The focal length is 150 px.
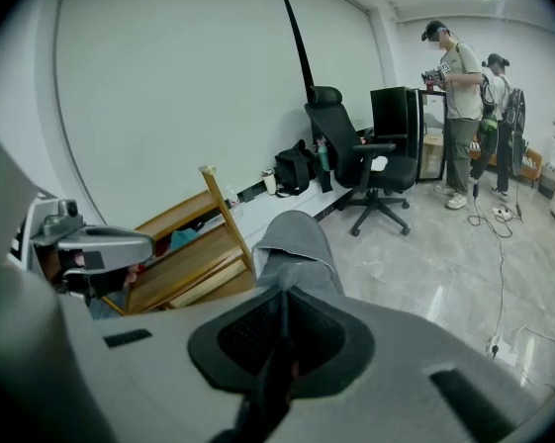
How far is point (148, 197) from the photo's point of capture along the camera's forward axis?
72.3cm

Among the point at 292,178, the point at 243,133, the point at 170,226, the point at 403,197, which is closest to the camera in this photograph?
the point at 170,226

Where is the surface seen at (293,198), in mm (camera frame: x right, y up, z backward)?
(114, 169, -1060)

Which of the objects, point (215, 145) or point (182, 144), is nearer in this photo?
point (182, 144)

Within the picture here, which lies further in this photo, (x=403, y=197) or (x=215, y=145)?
(x=403, y=197)

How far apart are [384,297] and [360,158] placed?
1073mm

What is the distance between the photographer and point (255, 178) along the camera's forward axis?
43.02 inches

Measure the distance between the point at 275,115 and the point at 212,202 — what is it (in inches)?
35.37

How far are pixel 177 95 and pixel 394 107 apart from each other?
166.7 centimetres

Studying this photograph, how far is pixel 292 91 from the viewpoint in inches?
38.16

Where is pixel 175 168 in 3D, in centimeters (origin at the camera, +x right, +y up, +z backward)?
(-61.3, 30.8, -76.4)

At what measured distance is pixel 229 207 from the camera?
39.29 inches

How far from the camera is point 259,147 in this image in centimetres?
102.1

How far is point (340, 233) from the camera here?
1151 mm

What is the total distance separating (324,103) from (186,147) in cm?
101.6

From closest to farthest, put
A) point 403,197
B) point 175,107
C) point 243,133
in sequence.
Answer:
point 175,107 < point 243,133 < point 403,197

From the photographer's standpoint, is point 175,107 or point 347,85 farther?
point 347,85

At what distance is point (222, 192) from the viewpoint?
3.234 feet

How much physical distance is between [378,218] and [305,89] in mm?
1318

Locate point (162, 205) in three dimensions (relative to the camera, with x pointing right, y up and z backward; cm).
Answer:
(-70.3, 9.2, -78.5)

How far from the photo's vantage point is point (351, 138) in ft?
3.328

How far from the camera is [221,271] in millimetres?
958

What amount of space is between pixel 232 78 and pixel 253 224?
0.998 metres
